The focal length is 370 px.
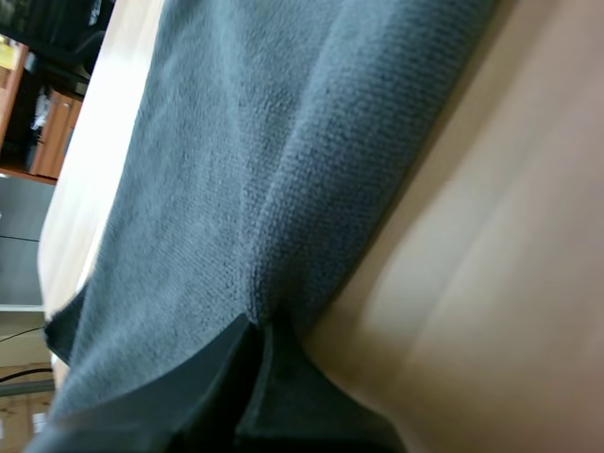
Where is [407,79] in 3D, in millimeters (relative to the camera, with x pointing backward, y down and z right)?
(-94, -39, 26)

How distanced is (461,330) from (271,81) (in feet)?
0.352

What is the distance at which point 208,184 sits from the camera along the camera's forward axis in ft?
0.531

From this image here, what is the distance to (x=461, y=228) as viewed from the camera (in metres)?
0.090

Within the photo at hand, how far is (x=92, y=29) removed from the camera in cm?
153.6

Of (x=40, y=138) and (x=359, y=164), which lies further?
(x=40, y=138)

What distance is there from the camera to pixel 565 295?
0.073 meters

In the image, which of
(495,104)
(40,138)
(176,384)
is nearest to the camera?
(176,384)

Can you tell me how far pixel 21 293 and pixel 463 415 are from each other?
3130 millimetres

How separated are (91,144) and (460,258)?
0.401 m

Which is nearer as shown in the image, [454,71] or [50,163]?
[454,71]

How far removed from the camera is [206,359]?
8.1cm

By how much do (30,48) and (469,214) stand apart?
6.635ft

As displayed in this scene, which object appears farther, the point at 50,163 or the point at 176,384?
the point at 50,163

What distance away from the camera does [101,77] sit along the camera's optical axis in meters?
0.390

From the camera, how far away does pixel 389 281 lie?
9.9cm

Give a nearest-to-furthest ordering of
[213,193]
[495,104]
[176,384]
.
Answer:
1. [176,384]
2. [495,104]
3. [213,193]

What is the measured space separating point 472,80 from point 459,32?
1.2 cm

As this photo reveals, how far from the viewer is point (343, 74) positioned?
100 millimetres

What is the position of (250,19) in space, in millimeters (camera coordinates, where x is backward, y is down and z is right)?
(-153, -89, -23)

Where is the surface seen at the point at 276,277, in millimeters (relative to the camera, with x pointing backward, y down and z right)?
(-109, 14, -9)

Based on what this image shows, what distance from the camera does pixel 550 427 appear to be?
0.072 m
